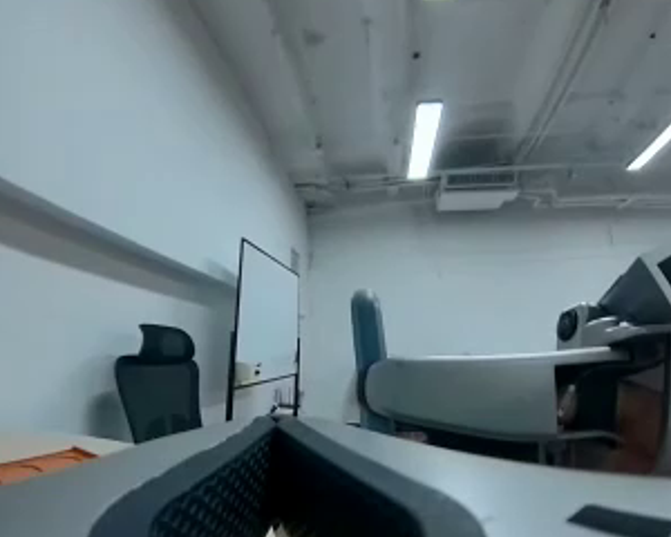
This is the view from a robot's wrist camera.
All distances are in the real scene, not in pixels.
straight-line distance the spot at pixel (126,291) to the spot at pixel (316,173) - 287.7 centimetres
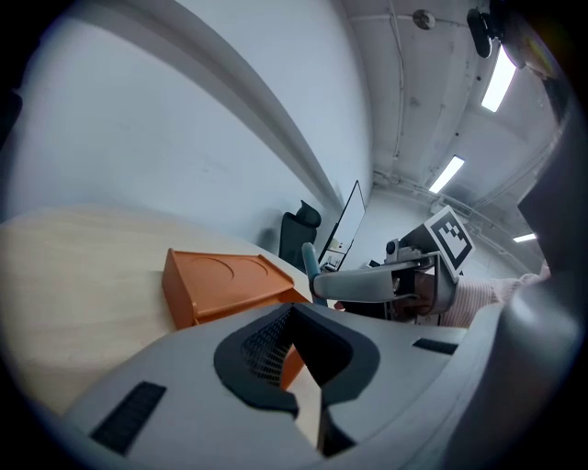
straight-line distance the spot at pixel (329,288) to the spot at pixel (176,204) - 72.4 centimetres
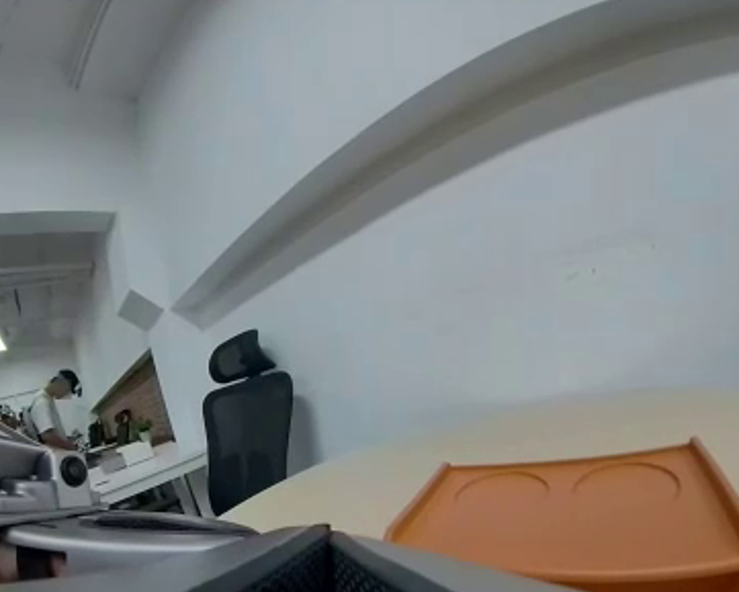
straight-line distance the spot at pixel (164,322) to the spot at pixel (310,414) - 90.6 centimetres
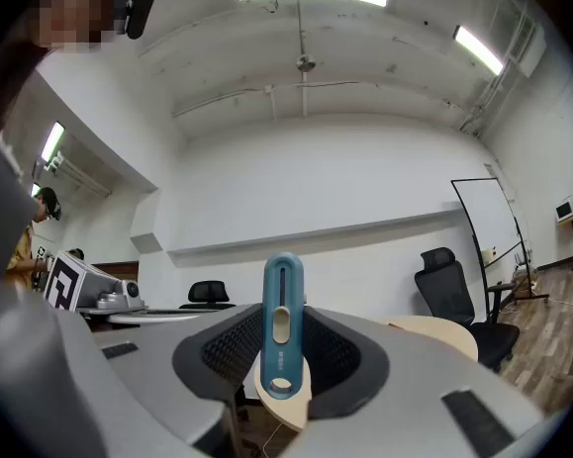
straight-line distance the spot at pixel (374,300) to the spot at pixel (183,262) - 171.8 centimetres
